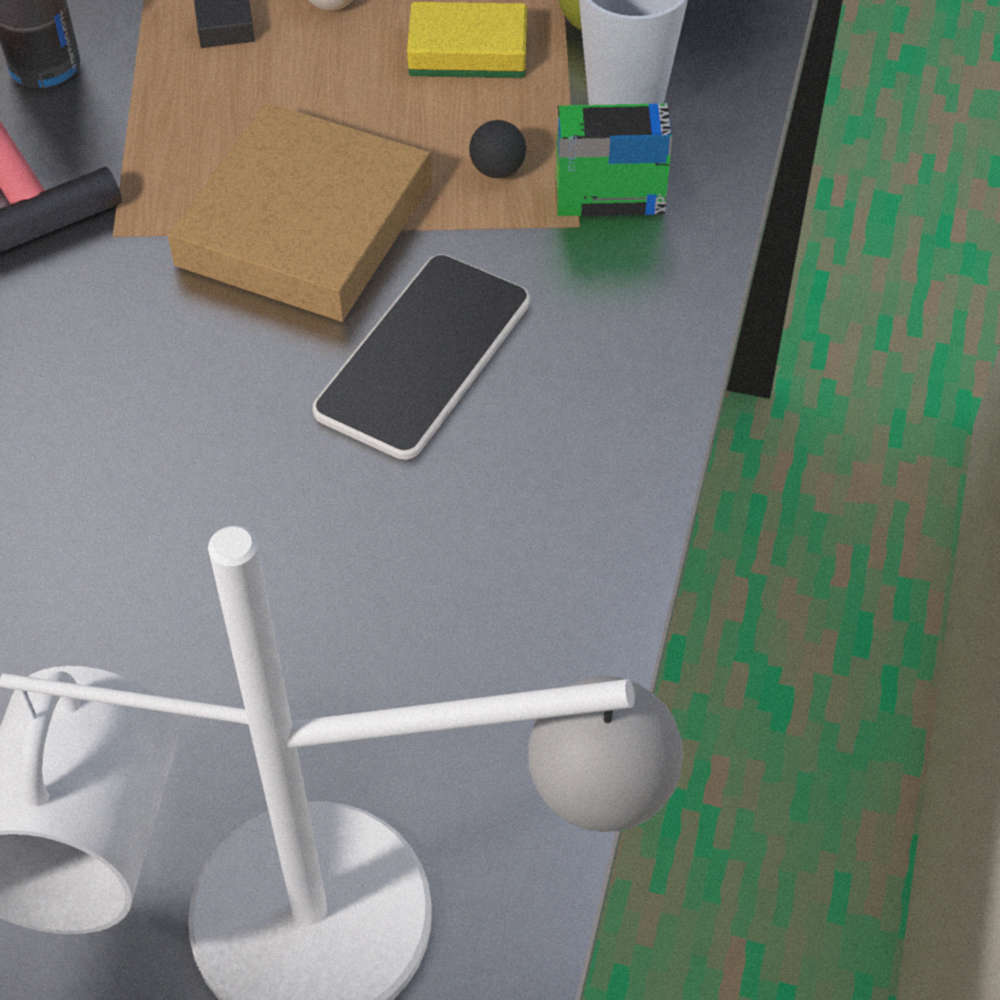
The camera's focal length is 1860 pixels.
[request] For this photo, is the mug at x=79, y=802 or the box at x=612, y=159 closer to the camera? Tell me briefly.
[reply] The nearer one is the mug.
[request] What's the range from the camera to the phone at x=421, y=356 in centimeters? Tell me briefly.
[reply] The phone at x=421, y=356 sits about 120 cm away.
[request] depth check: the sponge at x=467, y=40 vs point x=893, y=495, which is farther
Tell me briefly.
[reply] Point x=893, y=495 is the more distant one.
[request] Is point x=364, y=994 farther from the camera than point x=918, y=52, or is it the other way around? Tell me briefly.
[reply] Looks like point x=918, y=52.
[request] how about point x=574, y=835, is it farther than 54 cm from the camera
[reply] yes
